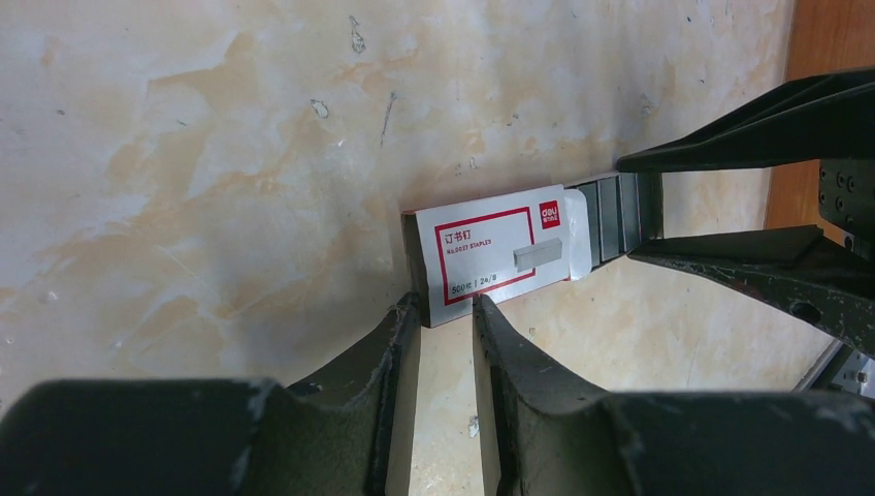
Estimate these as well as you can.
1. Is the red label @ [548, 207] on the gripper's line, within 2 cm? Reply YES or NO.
NO.
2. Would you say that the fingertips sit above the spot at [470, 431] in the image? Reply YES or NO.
YES.
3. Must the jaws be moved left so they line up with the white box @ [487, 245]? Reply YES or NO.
NO.
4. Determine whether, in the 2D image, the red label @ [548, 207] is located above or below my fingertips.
The red label @ [548, 207] appears above the fingertips in the 2D image.
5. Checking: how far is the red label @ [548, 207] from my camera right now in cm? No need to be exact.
The camera is 17 cm from the red label @ [548, 207].
